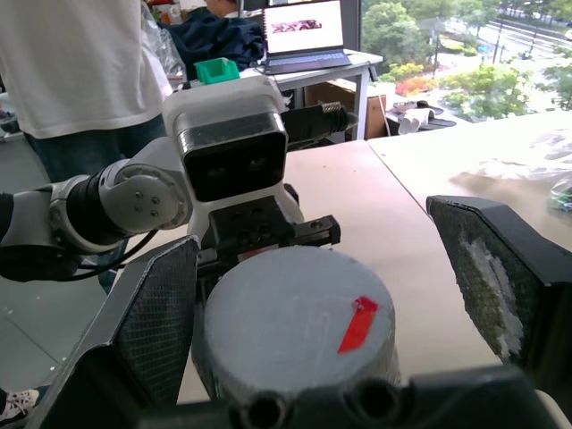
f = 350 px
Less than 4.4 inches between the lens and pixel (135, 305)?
Yes.
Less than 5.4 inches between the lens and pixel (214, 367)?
Yes.
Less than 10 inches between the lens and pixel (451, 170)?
No.
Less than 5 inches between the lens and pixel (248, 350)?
Yes.
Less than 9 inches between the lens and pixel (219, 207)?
Yes.
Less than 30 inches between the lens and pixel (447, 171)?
Yes.
